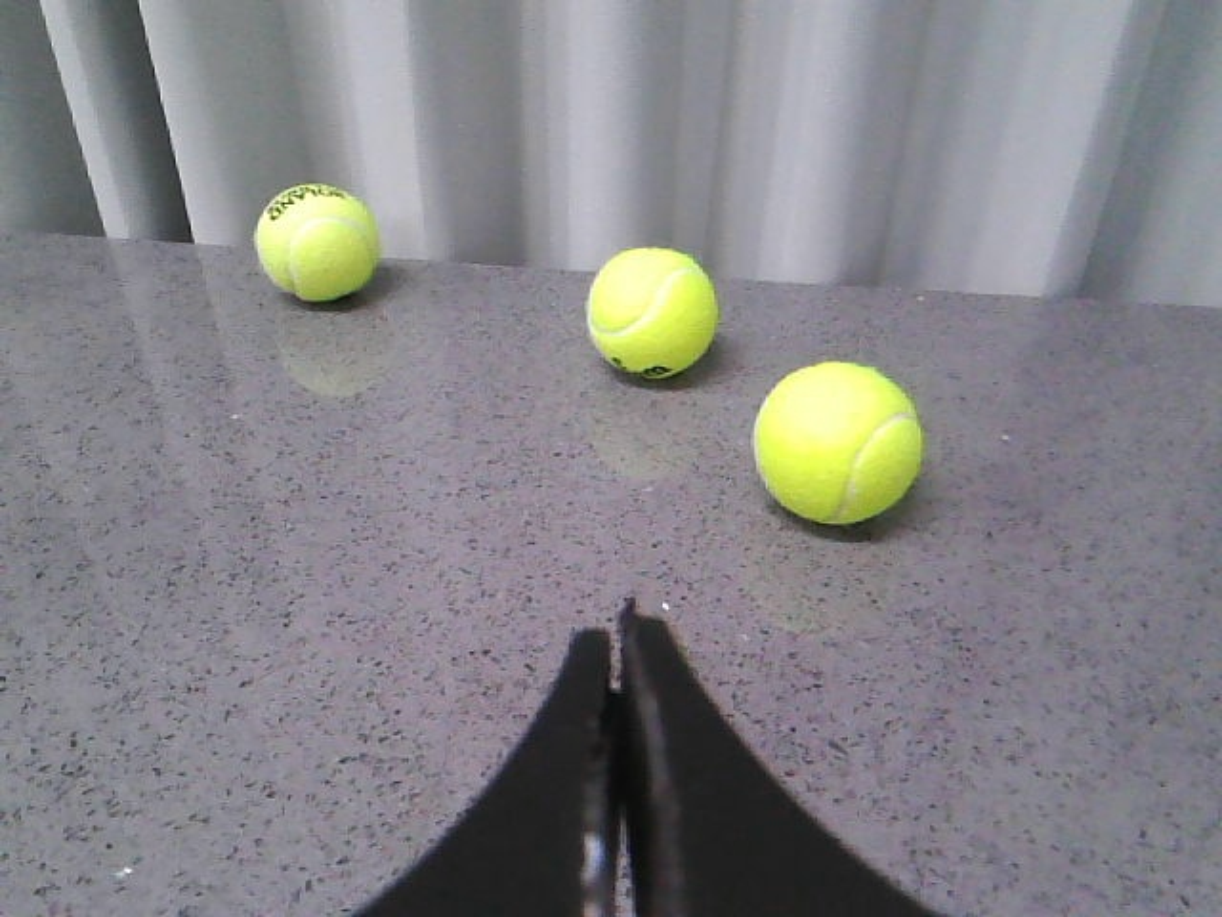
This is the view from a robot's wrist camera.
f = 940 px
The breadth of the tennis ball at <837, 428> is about 6.4 cm.
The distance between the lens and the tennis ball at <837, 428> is 36.1 cm.
